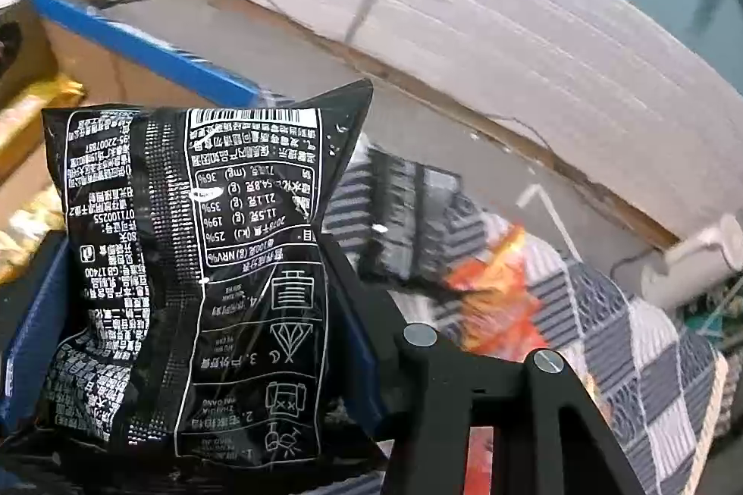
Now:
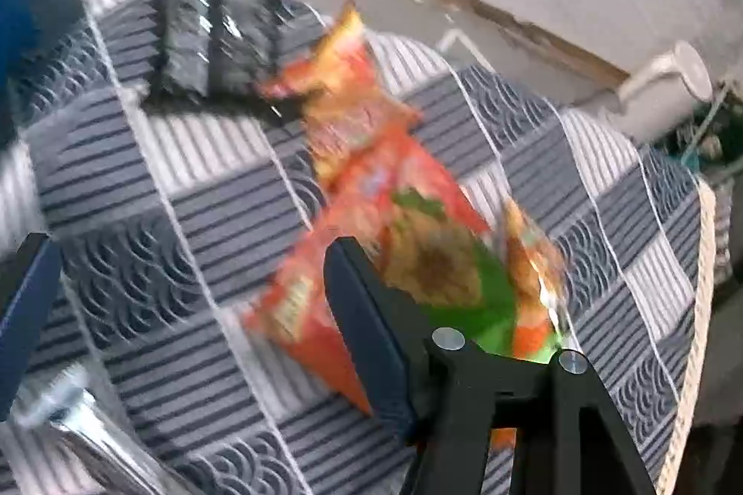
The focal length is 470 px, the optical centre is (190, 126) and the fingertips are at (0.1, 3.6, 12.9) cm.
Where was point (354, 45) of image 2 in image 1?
[518, 258]
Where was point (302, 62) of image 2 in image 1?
[478, 263]
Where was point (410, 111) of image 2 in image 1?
[533, 300]
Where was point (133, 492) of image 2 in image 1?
out of view
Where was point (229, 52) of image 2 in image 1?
[425, 245]
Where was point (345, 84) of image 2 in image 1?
[509, 289]
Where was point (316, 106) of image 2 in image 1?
[482, 300]
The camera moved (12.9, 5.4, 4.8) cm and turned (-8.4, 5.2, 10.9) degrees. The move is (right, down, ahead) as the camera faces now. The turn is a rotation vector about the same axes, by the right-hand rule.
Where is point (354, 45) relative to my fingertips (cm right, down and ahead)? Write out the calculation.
Same point in image 1: (518, 258)
Lens distortion: too large to triangulate
Depth ≈ 24.5 cm
Right of the camera ≈ 9.1 cm
Down from the camera ≈ -4.4 cm
Offset = (right, down, depth) - fingertips = (9.1, -4.4, 24.5) - (0.1, 3.6, 12.9) = (9.0, -8.0, 11.6) cm
Between the fingers? no
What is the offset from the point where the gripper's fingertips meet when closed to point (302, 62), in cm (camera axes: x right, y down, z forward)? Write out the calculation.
Same point in image 1: (478, 263)
Lens distortion: too large to triangulate
Depth ≈ 26.2 cm
Right of the camera ≈ 6.4 cm
Down from the camera ≈ -3.7 cm
Offset = (right, down, depth) - fingertips = (6.4, -3.7, 26.2) - (0.1, 3.6, 12.9) = (6.3, -7.3, 13.3) cm
Between the fingers? no
